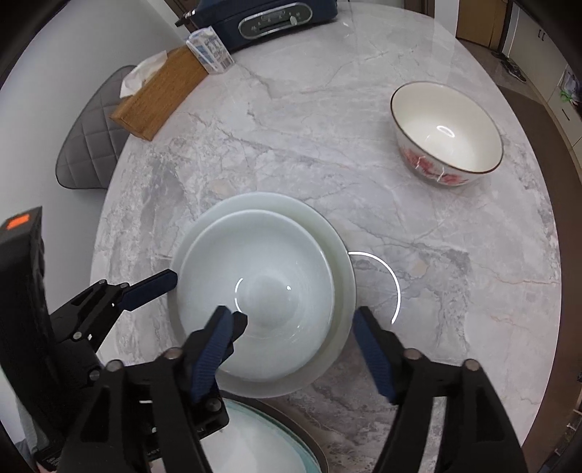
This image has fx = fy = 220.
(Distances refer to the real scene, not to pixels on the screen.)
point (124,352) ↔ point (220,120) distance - 39.1 cm
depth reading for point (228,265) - 17.7 cm
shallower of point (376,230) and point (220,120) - Point (376,230)
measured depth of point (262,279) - 18.2 cm
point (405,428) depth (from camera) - 4.1 cm
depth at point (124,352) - 25.6 cm
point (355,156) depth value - 21.1 cm
